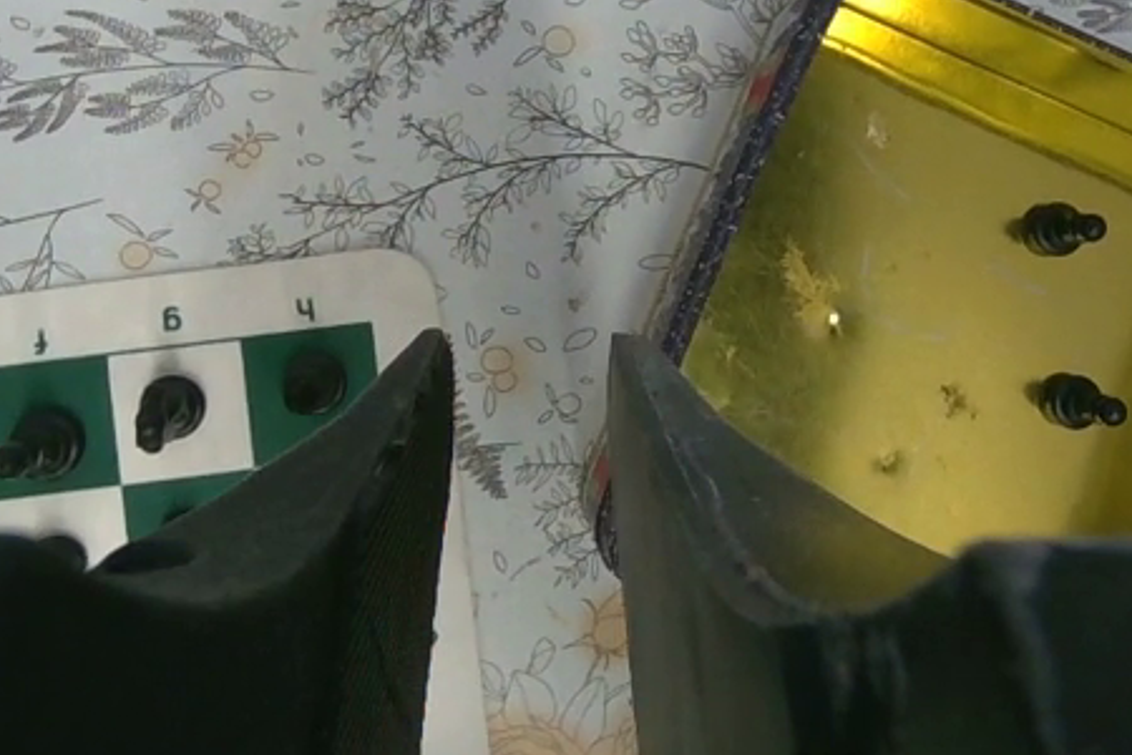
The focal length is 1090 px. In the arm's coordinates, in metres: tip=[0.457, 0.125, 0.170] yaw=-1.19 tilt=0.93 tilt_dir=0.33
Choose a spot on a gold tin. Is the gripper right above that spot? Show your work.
Gold tin: at (869, 290)
Going straight down, the gripper lands at: (501, 321)
Gap right in the image: about 0.107 m
Gap up in the image: about 0.008 m
Image right, in the arm's axes = (cos(yaw), sin(yaw)) = (cos(-1.19), sin(-1.19)) = (0.372, -0.928)
Image up, in the arm's axes = (-sin(yaw), cos(yaw)) = (0.928, 0.372)
Move = gap right * image right + gap up * image up = 0.107 * (0.372, -0.928) + 0.008 * (0.928, 0.372) = (0.047, -0.096) m
New position = tip + move = (0.457, 0.125) + (0.047, -0.096) = (0.504, 0.029) m
Length of the move = sqrt(0.047^2 + (-0.096)^2) = 0.107 m
Lined up (within 0.02 m)? 0.107 >= 0.02, so no
